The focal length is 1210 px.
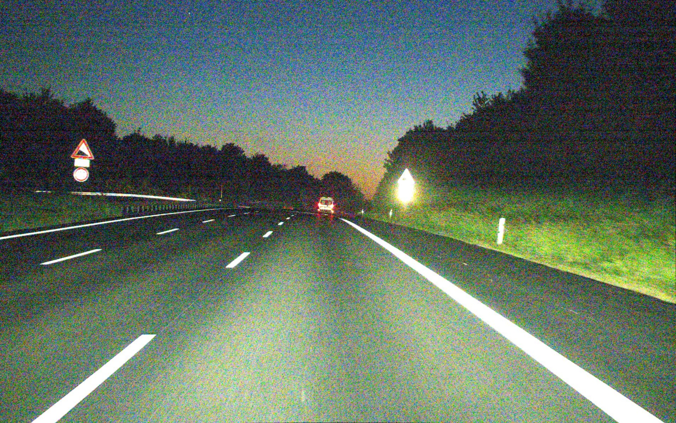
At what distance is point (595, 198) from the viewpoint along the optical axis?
3815 centimetres

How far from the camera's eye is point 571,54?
59.1m

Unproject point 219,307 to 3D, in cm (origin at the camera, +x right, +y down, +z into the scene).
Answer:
(-155, 133, 1617)

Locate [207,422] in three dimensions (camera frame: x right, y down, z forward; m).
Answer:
(-0.85, 1.42, 8.00)

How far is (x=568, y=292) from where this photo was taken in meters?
18.7

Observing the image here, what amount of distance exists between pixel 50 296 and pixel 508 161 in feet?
145

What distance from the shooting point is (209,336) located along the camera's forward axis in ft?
41.6

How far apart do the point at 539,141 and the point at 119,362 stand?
45.2 metres

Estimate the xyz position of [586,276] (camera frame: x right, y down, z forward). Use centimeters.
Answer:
(487, 132, 2338)

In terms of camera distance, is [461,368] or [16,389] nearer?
[16,389]

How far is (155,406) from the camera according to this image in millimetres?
8541

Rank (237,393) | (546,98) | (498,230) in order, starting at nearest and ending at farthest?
(237,393) < (498,230) < (546,98)

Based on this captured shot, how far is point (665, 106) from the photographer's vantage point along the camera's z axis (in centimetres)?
3016

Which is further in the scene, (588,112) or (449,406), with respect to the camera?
(588,112)

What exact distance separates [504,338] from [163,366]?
3.95 meters

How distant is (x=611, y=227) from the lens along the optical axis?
31.3 metres

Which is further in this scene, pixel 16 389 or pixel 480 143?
pixel 480 143

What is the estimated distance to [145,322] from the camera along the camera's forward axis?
13.9 meters

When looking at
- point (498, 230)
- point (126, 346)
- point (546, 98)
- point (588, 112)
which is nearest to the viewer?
point (126, 346)

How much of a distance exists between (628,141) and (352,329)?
25096mm

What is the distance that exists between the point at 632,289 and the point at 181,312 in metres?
8.16

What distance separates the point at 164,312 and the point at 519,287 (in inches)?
273

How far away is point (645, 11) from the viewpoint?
37.6 meters
